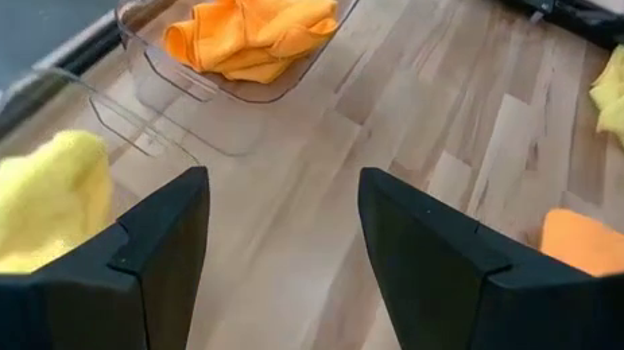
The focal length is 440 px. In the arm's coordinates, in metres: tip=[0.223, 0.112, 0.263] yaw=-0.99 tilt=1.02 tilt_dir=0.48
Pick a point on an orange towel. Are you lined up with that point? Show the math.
Orange towel: at (599, 251)
Going straight down, the gripper lands: below the picture
Error right in the picture ≈ 0.348 m
Error up in the picture ≈ 0.091 m
Picture right, in the arm's axes = (cos(yaw), sin(yaw)) = (cos(-0.99), sin(-0.99)) = (0.549, -0.836)
Picture up, in the arm's axes = (-sin(yaw), cos(yaw)) = (0.836, 0.549)
Move = error right · picture right + error up · picture up = 0.348 · (0.549, -0.836) + 0.091 · (0.836, 0.549) = (0.267, -0.241) m
New position = tip + move = (0.223, 0.112) + (0.267, -0.241) = (0.490, -0.129) m
Distance to move = √(0.267² + (-0.241)²) = 0.360 m
Lined up (within 0.02 m)? 0.360 ≥ 0.02, so no
